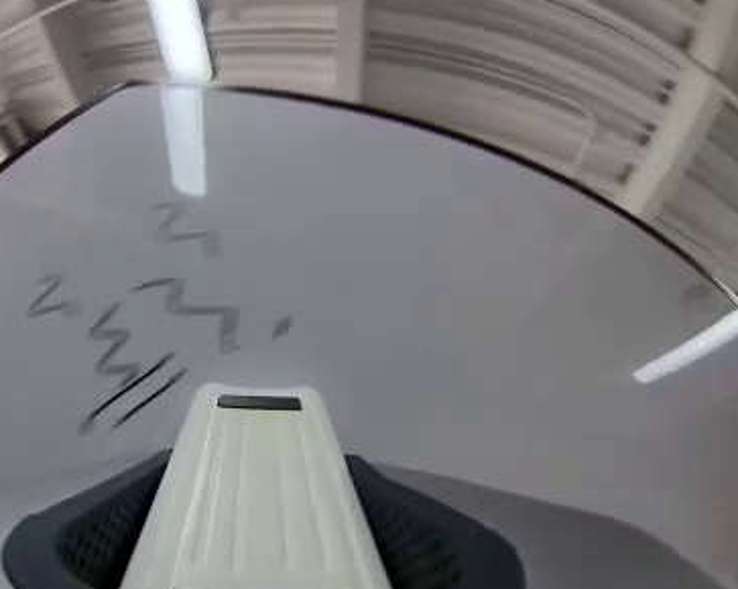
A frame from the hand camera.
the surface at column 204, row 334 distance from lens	13.6 centimeters
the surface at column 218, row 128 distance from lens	25.0 centimeters
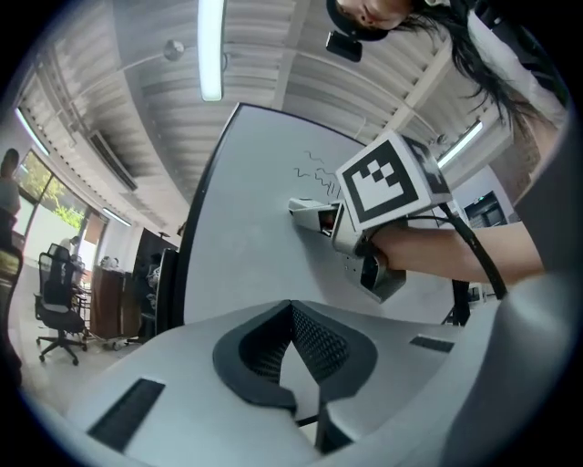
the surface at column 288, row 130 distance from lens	39.9 centimeters
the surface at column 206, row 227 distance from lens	21.3 centimeters
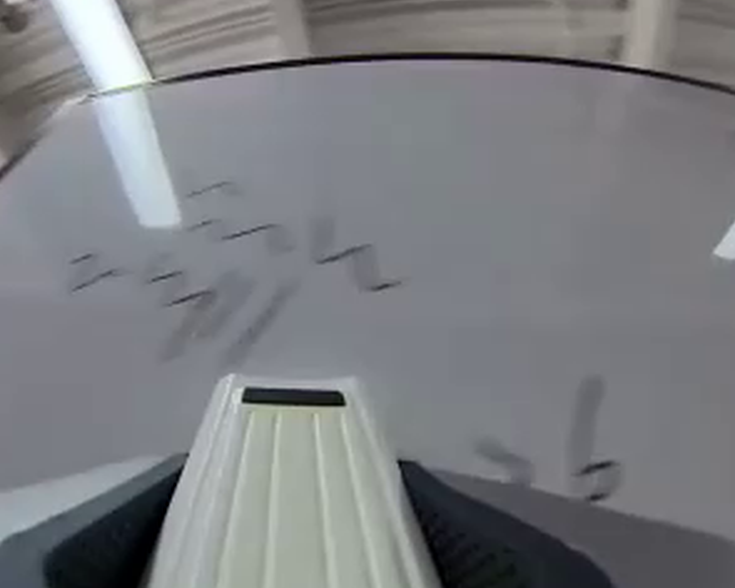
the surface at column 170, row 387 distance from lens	13.7 centimeters
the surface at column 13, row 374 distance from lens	13.0 centimeters
